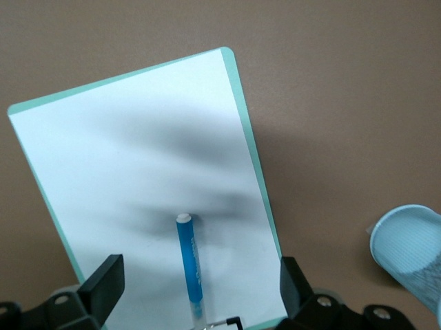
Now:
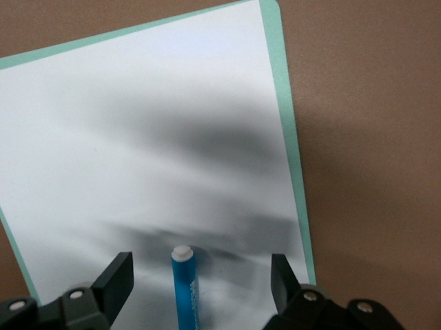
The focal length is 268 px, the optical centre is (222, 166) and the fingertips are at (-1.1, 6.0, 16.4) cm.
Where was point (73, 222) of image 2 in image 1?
[103, 205]
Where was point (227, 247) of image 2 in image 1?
[213, 213]
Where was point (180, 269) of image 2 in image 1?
[183, 230]
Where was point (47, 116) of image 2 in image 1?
[80, 133]
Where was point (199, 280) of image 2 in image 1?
[196, 237]
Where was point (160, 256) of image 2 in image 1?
[168, 223]
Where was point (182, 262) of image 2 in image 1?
[184, 223]
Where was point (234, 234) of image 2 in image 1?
[218, 206]
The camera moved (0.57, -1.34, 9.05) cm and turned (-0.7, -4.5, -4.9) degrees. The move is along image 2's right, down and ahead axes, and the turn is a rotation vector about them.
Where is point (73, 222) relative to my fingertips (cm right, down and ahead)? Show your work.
Match in image 1: (103, 205)
Lens distortion: small
Without the rotation = (103, 205) rotated by (0.7, 4.5, 4.9) degrees = (125, 191)
Disparity in x = 125 - 73 = 52 px
Pixels from centre = 125 - 222 = -97 px
Depth = (focal length * move right - pixels from centre * move ahead) / disparity = (268 * 0.57 - (-97) * 9.05) / 52 = (152.76 - (-877.85)) / 52 = 1030.61 / 52 = 19.8 cm
Right of the camera = (x - centre x) * depth / focal length = (73 - 222) * 19.8 / 268 = -11.0 cm
Down from the camera = (y - centre y) * depth / focal length = (222 - 166) * 19.8 / 268 = 4.1 cm
From the fingertips = (right, down, depth) - fingertips = (-11.0, 4.1, 19.8) - (-1.1, 6.0, 16.4) = (-9.9, -1.9, 3.4) cm
Would closing now pinch that exact spot? no
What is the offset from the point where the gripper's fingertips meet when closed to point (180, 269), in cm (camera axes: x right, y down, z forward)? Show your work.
Match in image 1: (183, 230)
Lens distortion: small
Without the rotation = (183, 230) rotated by (0.7, 4.5, 4.9) degrees = (199, 223)
Disparity in y = 223 - 269 = -46 px
Pixels from centre = 223 - 166 = 57 px
Depth = (focal length * move down - pixels from centre * move ahead) / disparity = (268 * (-1.34) - 57 * 9.05) / (-46) = (-359.12 - 515.85) / (-46) = -874.97 / (-46) = 19.0 cm
Right of the camera = (x - centre x) * depth / focal length = (180 - 222) * 19.0 / 268 = -3.0 cm
Down from the camera = (y - centre y) * depth / focal length = (269 - 166) * 19.0 / 268 = 7.3 cm
From the fingertips = (right, down, depth) - fingertips = (-3.0, 7.3, 19.0) - (-1.1, 6.0, 16.4) = (-1.9, 1.3, 2.6) cm
Would closing now pinch that exact spot? no
